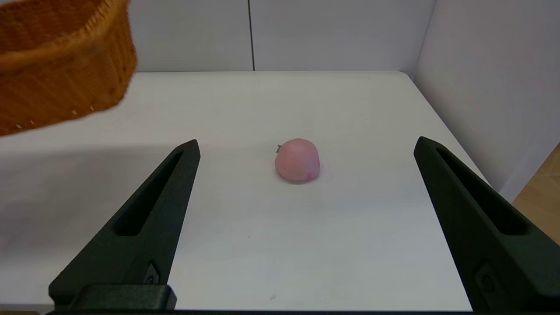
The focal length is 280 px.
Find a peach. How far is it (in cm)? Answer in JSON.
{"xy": [297, 160], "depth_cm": 38.1}
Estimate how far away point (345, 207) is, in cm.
36.8
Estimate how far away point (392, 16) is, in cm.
63.1
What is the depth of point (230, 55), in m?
0.701
